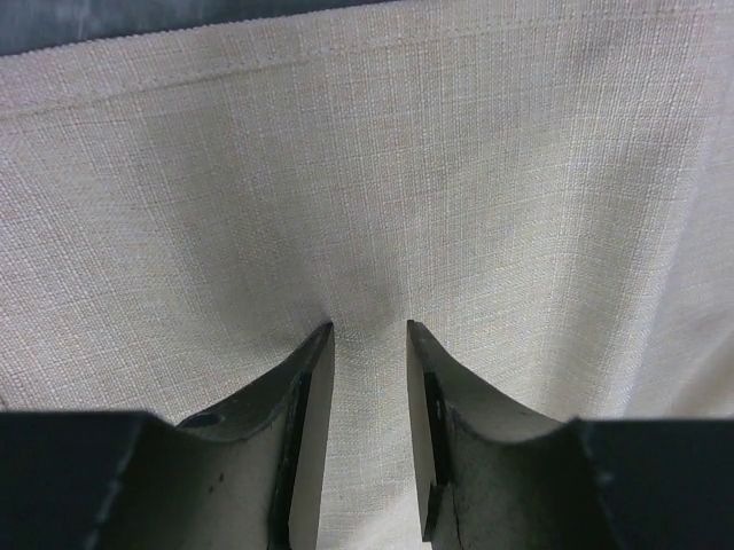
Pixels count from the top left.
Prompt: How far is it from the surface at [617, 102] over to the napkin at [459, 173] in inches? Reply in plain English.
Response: 2.2 in

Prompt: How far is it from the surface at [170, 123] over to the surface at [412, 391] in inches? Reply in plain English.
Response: 3.9 in

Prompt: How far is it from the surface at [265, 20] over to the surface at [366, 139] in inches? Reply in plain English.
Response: 1.5 in

